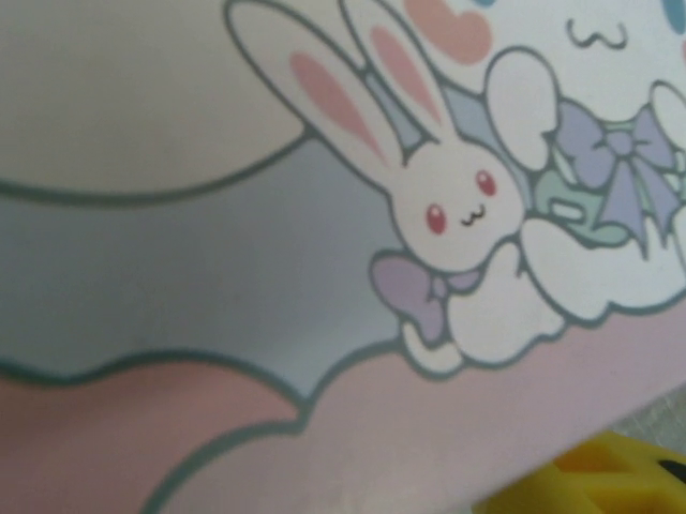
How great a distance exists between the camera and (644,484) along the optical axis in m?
0.058

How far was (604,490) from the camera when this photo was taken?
57 mm

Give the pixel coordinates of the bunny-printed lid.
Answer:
(214, 268)

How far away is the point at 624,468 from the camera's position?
0.061 m
